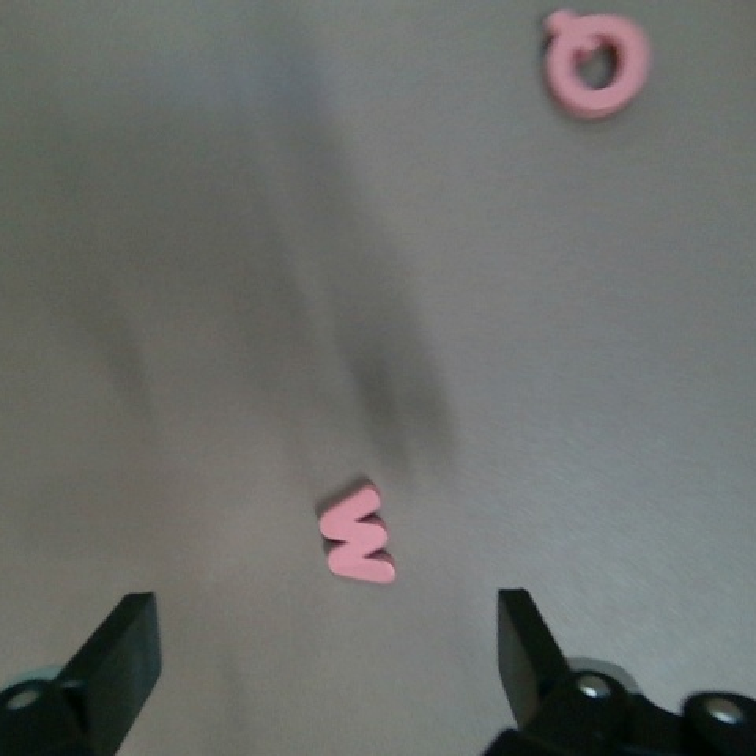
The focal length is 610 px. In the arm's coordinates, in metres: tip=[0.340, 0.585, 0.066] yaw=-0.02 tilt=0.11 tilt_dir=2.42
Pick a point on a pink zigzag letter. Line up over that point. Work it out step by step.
Pink zigzag letter: at (359, 558)
Going straight down, the gripper lands at: (352, 532)
Gap right in the picture ≈ 0.002 m
Gap up in the picture ≈ -0.010 m
Picture right, in the arm's axes = (cos(yaw), sin(yaw)) = (cos(-0.02), sin(-0.02)) = (1.000, -0.020)
Picture up, in the arm's axes = (-sin(yaw), cos(yaw)) = (0.020, 1.000)
Move = gap right × picture right + gap up × picture up = 0.002 × (1.000, -0.020) + (-0.010) × (0.020, 1.000) = (0.002, -0.010) m
Goal = tip + move = (0.340, 0.585) + (0.002, -0.010) = (0.342, 0.575) m
Distance to move = √(0.002² + (-0.010)²) = 0.010 m
Already lined up (within 0.02 m)? 0.010 < 0.02, so yes
